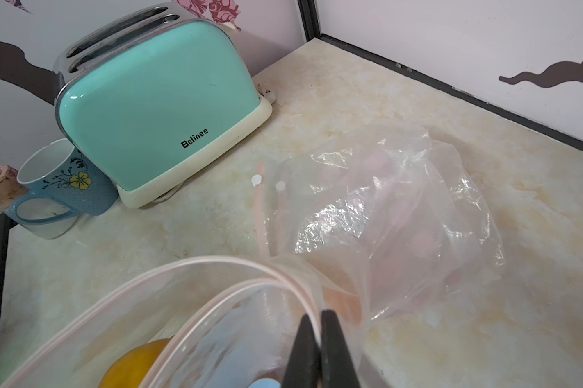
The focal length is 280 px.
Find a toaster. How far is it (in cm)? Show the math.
Position in the image: (159, 102)
Endpoints: (77, 147), (231, 42)
Size in pixels = sqrt((231 - 77)^2 + (147 - 42)^2) = 186 px
Real size ≈ 24.0 cm
Distance = focal length * real size / size in pixels = 280 * 24.0 / 186 = 36.1 cm
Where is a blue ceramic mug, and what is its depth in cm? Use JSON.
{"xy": [58, 174], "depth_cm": 38.2}
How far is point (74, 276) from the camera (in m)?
0.390
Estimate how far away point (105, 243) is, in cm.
41.6
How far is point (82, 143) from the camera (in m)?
0.353
